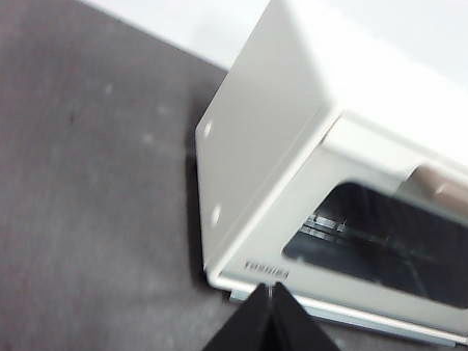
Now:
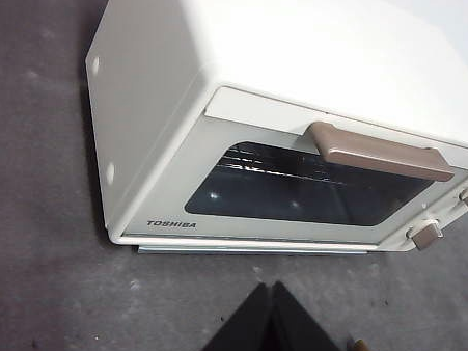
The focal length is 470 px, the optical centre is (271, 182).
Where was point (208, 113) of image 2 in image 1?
[324, 144]
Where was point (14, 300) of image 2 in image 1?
[113, 324]
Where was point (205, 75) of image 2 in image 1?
[329, 103]
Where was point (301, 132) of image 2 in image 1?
[406, 176]
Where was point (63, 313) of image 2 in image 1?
[156, 345]
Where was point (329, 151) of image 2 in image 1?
[436, 191]
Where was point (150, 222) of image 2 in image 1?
[248, 264]
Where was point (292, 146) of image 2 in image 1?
[394, 193]
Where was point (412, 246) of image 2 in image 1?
out of view
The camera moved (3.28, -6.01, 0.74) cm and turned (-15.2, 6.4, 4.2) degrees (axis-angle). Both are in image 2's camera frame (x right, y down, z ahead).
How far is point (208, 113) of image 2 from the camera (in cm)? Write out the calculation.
In image 1: (324, 144)
Lens distortion: small
Corrected for the turn = (324, 144) rotated by (15.2, -6.4, -4.2) degrees = (265, 11)
Disparity in y = 11 - 113 = -102 px
Pixels from centre = 11 - 182 = -171 px
Depth = (focal length × move down - pixels from centre × move ahead) / disparity = (470 × (-6.01) - (-171) × 0.74) / (-102) = (-2824.7 - (-126.54)) / (-102) = -2698.16 / (-102) = 26.5 cm
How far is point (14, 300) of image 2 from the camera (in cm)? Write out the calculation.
In image 1: (113, 324)
Lens distortion: small
Corrected for the turn = (113, 324) rotated by (15.2, -6.4, -4.2) degrees = (67, 211)
Disparity in y = 211 - 300 = -89 px
Pixels from centre = 211 - 182 = 29 px
Depth = (focal length × move down - pixels from centre × move ahead) / disparity = (470 × (-6.01) - 29 × 0.74) / (-89) = (-2824.7 - 21.46) / (-89) = -2846.16 / (-89) = 32.0 cm
